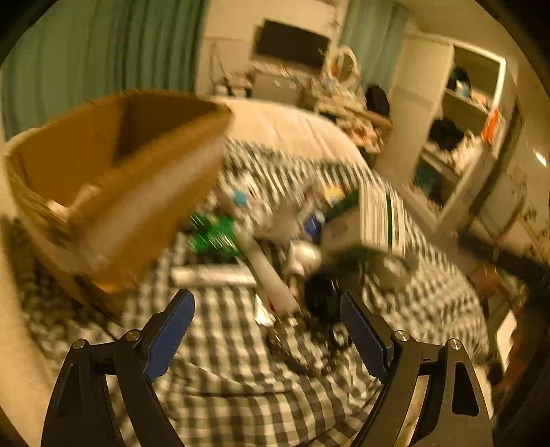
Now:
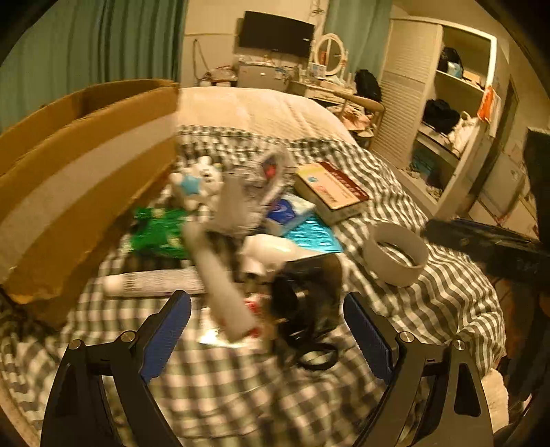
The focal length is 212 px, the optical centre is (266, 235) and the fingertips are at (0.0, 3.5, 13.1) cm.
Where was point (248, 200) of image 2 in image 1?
[292, 218]
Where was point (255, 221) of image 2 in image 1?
[295, 233]
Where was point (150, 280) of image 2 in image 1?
[211, 273]
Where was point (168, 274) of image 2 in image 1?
[226, 269]
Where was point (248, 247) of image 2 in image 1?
[293, 253]
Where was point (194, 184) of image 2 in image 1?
[243, 198]
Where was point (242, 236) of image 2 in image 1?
[286, 243]
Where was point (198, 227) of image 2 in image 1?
[247, 233]
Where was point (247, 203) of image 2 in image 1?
[292, 221]
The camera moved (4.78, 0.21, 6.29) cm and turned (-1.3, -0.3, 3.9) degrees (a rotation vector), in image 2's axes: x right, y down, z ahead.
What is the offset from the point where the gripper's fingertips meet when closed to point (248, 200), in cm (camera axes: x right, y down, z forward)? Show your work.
In image 1: (292, 218)
Lens distortion: small
Corrected for the turn = (292, 218) rotated by (1.3, 0.3, -3.9) degrees = (292, 211)
Disparity in x = 292 − 248 = 44 px
Pixels from centre = 292 − 266 = 26 px
Depth = (focal length × move right − pixels from centre × move ahead) ÷ disparity = (212 × 4.78 − 26 × 6.29) ÷ 44 = (1013.36 − 163.54) ÷ 44 = 849.82 ÷ 44 = 19.3 cm
Right of the camera = (x − centre x) × depth ÷ focal length = (248 − 266) × 19.3 ÷ 212 = -1.6 cm
Down from the camera = (y − centre y) × depth ÷ focal length = (200 − 235) × 19.3 ÷ 212 = -3.2 cm
From the fingertips = (right, down, depth) − fingertips = (-1.6, -3.2, 19.3) − (0.0, 3.5, 13.1) = (-1.6, -6.7, 6.2) cm
If I closed now, would that point be between the fingertips? no
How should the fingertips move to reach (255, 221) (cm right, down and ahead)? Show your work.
In image 1: (295, 233)
Lens distortion: small
Corrected for the turn = (295, 233) rotated by (1.3, 0.3, -3.9) degrees = (296, 226)
Disparity in x = 296 − 255 = 41 px
Pixels from centre = 296 − 266 = 30 px
Depth = (focal length × move right − pixels from centre × move ahead) ÷ disparity = (212 × 4.78 − 30 × 6.29) ÷ 41 = (1013.36 − 188.7) ÷ 41 = 824.66 ÷ 41 = 20.1 cm
Right of the camera = (x − centre x) × depth ÷ focal length = (255 − 266) × 20.1 ÷ 212 = -1.0 cm
Down from the camera = (y − centre y) × depth ÷ focal length = (221 − 235) × 20.1 ÷ 212 = -1.3 cm
From the fingertips = (right, down, depth) − fingertips = (-1.0, -1.3, 20.1) − (0.0, 3.5, 13.1) = (-1.0, -4.8, 7.0) cm
If I closed now, would that point be between the fingertips? no
